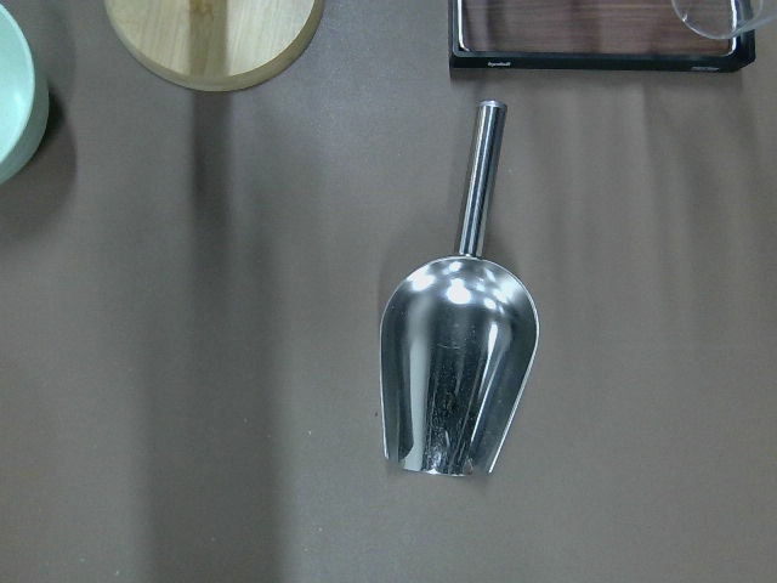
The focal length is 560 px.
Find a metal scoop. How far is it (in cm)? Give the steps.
Location: (459, 328)
Edges: (398, 287), (523, 287)
Apparent size = 523 - 398 = 125 px
True size: about 7.7 cm
Distance = focal length * true size / apparent size = 560 * 7.7 / 125 = 34.5 cm
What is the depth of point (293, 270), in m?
0.38
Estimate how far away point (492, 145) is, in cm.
34.1
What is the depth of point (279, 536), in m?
0.37
